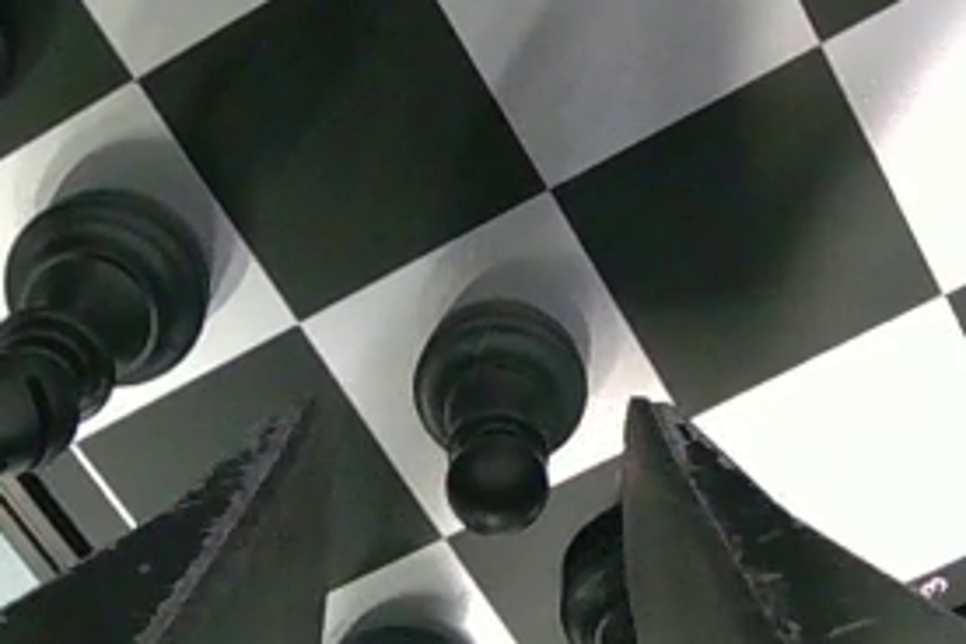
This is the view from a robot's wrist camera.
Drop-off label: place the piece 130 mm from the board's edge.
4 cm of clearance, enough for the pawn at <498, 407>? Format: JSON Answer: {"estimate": true}
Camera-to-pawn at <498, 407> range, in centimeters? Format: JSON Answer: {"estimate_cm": 15.7}
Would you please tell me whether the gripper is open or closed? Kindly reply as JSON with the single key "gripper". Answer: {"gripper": "open"}
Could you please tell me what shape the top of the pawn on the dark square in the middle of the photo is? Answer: Round, but its square is light.
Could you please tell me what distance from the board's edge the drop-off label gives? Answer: The drop-off label gives a distance of 130 mm.
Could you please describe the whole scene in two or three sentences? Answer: The photo looks down at a chequered chessboard with several black chess pieces on it. A pawn stands near the middle, a taller piece is at the left, and others are only partly in view near the bottom. The dark, scuffed jaws of a gripper reach in from the lower edge.
